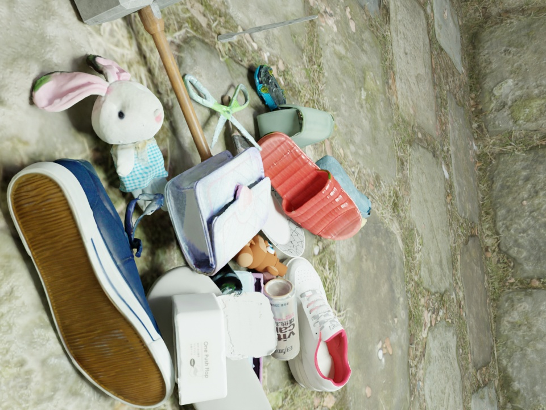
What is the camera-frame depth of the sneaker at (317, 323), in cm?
89.9
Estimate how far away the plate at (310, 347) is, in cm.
99.9
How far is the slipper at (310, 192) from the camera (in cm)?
89.8
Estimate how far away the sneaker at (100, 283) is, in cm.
58.5
